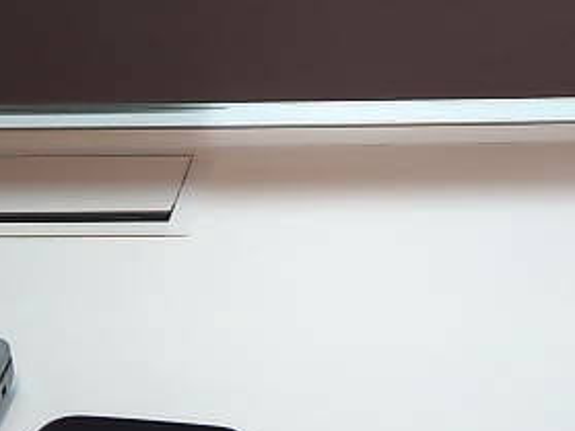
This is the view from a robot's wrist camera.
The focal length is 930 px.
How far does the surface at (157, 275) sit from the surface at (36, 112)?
Straight line: 24.7 centimeters.
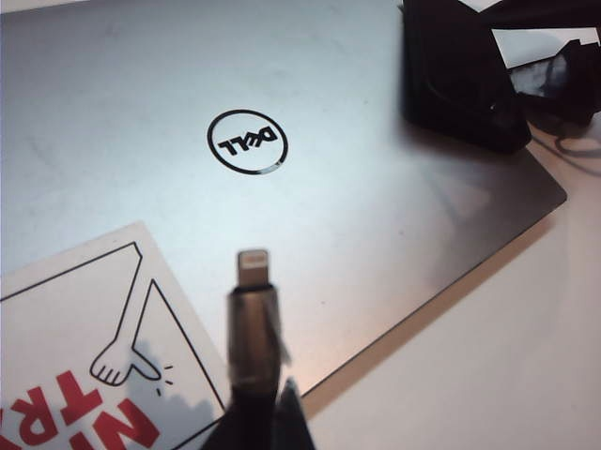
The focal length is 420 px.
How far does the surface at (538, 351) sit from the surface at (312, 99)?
Straight line: 18.2 centimeters.
